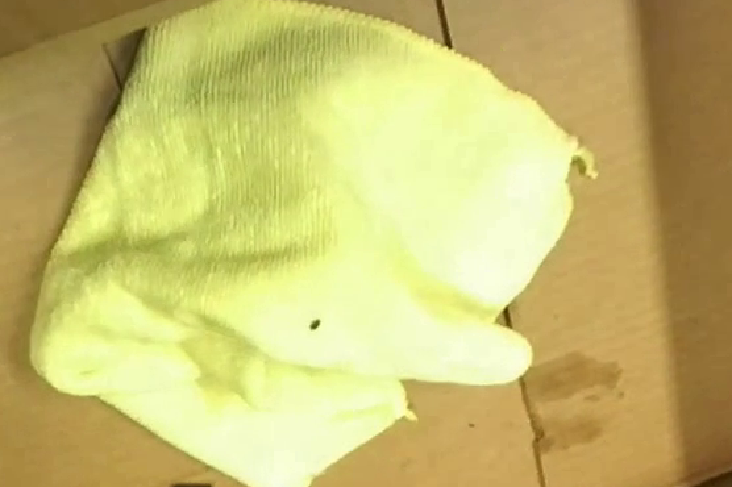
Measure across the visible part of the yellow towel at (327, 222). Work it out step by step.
Real span: about 15.7 cm
Edges: (220, 470), (410, 31)
Span in the image = sqrt((410 - 220)^2 + (470 - 31)^2) = 478 px
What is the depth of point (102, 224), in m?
0.308
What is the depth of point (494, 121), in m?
0.286
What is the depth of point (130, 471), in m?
0.372
